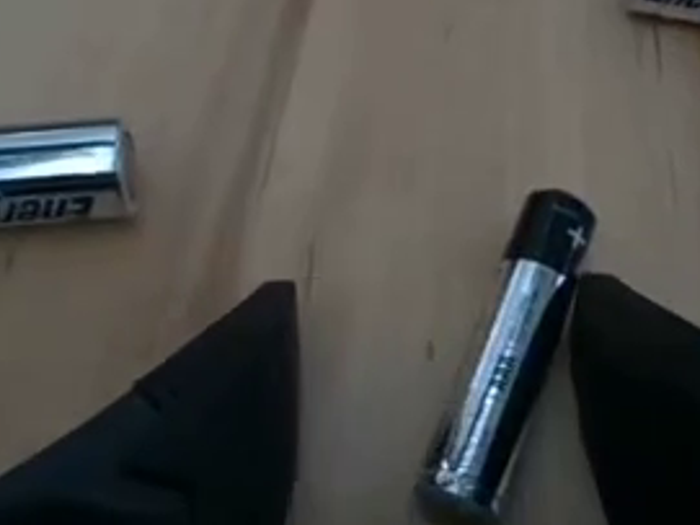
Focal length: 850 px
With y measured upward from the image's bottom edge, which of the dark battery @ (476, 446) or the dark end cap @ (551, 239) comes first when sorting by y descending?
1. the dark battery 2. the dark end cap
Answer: 2
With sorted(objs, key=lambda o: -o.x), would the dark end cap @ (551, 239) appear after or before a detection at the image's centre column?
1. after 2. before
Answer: 2
